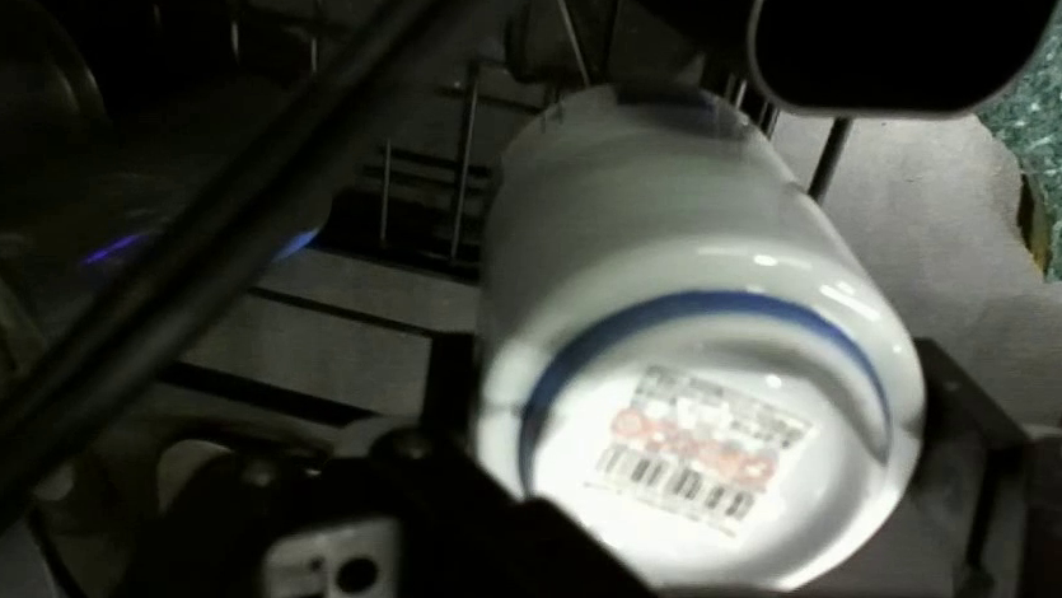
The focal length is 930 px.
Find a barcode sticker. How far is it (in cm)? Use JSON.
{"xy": [698, 451], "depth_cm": 14.3}
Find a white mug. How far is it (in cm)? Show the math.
Pixel: (679, 261)
Edge pixels: (477, 326), (918, 356)
Apparent span = sqrt((918 - 477)**2 + (356 - 326)**2) = 442 px
True span ~ 6.7 cm
Distance = focal length * true span / apparent span = 930 * 6.7 / 442 = 14.1 cm
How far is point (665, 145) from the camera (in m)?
0.162
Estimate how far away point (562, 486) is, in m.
0.144
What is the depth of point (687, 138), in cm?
16.6
